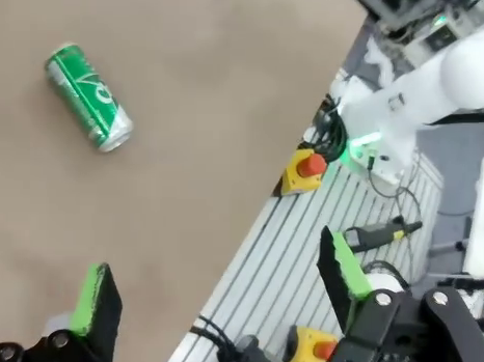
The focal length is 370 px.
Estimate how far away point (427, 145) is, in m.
2.31
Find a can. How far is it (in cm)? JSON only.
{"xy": [88, 96], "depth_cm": 42.6}
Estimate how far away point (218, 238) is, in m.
0.49
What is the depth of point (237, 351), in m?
0.57
